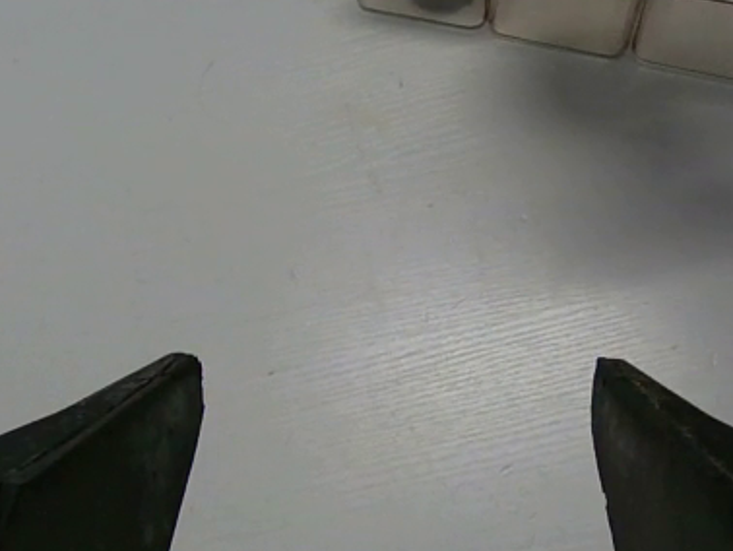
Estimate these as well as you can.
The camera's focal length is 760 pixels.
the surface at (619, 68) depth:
16 inches
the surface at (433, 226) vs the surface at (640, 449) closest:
the surface at (640, 449)
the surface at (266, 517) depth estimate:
14 inches
